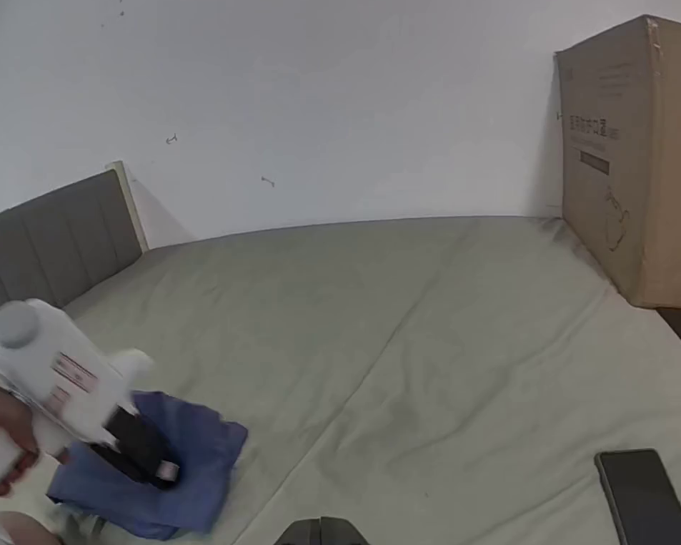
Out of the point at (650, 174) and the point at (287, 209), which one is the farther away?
The point at (287, 209)
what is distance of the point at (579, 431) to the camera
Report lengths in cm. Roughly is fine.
About 37 cm
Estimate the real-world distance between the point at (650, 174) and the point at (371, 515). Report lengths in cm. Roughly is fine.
About 65 cm
